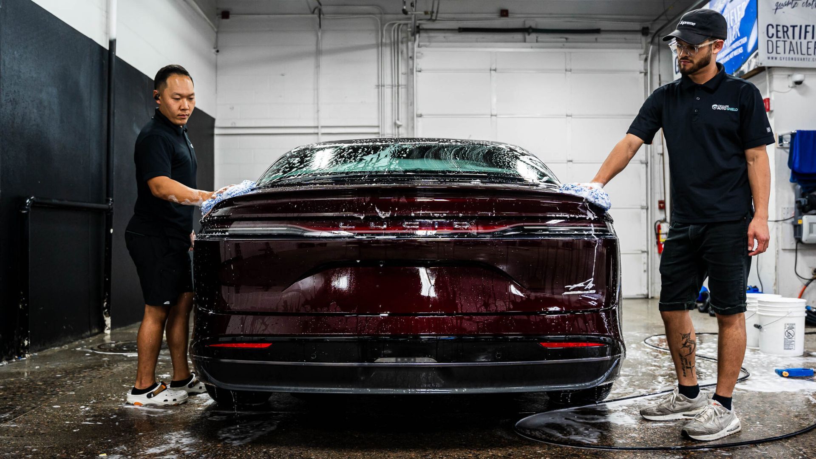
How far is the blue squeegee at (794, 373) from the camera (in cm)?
350.2
